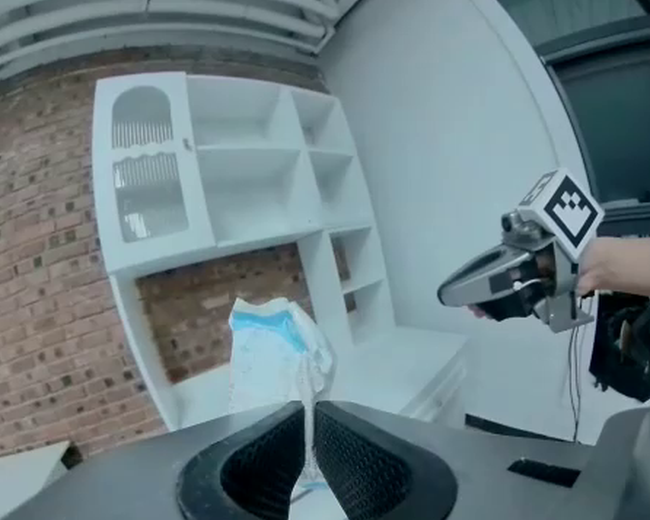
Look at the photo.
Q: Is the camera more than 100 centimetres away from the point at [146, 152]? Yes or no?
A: no
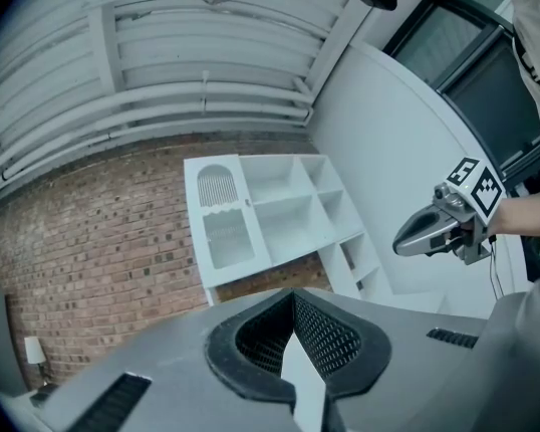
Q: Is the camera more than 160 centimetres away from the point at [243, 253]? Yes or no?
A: no
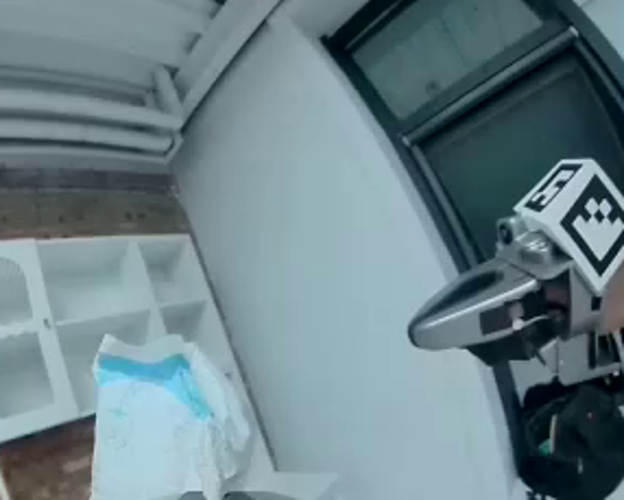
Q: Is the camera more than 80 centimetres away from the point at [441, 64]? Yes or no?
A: yes
